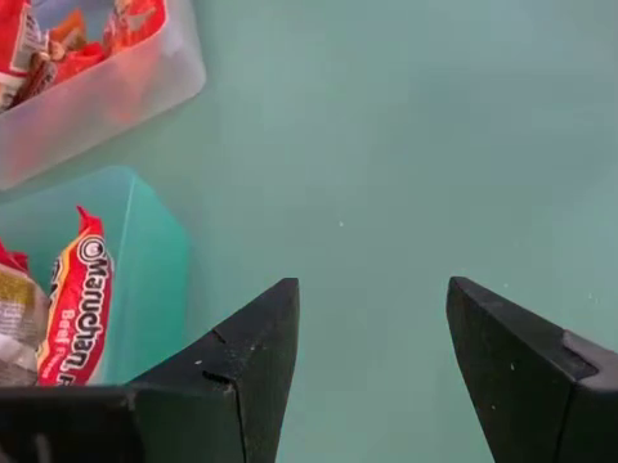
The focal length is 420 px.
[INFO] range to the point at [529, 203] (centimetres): 22.6
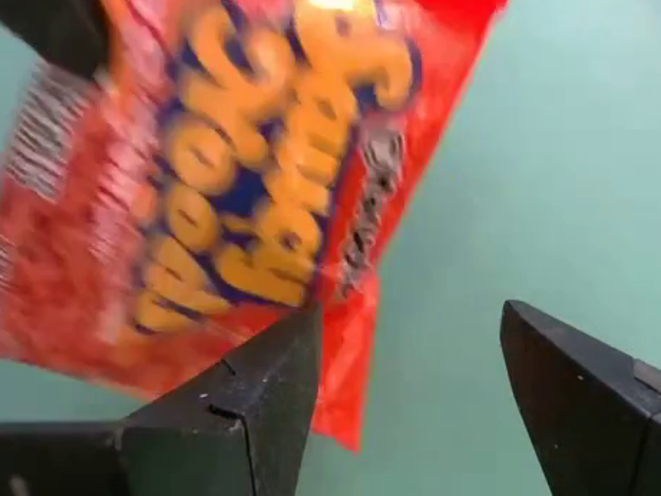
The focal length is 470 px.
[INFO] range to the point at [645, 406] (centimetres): 5.8
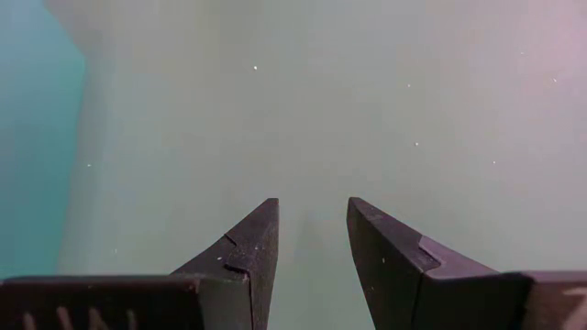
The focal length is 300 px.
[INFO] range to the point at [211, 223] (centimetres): 15.5
